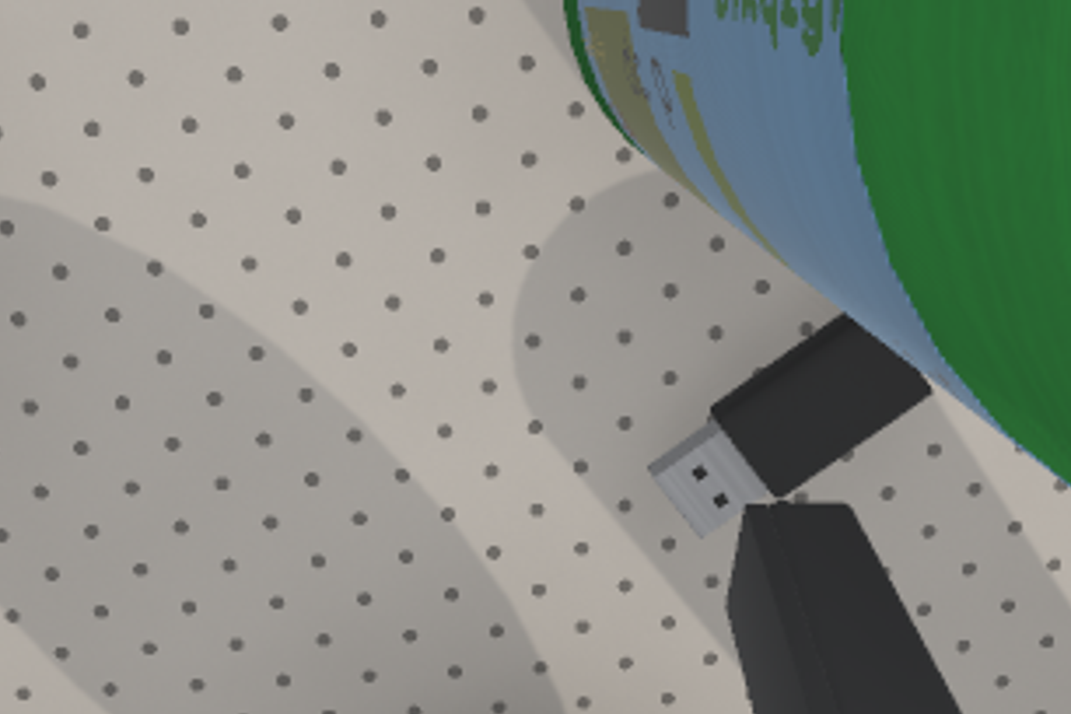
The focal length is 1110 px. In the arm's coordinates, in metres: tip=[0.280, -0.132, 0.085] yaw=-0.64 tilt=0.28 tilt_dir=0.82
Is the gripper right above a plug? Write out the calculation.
Plug: at (789, 425)
Where the gripper would land: (370, 401)
Gap right in the image ≈ 0.058 m
Gap up in the image ≈ 0.001 m
Image right, in the arm's axes = (cos(yaw), sin(yaw)) = (cos(-0.64), sin(-0.64)) = (0.802, -0.597)
Image up, in the arm's axes = (-sin(yaw), cos(yaw)) = (0.597, 0.802)
Move = gap right × image right + gap up × image up = 0.058 × (0.802, -0.597) + 0.001 × (0.597, 0.802) = (0.047, -0.034) m
Goal = tip + move = (0.280, -0.132) + (0.047, -0.034) = (0.327, -0.166) m
Distance to move = √(0.047² + (-0.034)²) = 0.058 m
Lined up (within 0.02 m)? 0.058 ≥ 0.02, so no
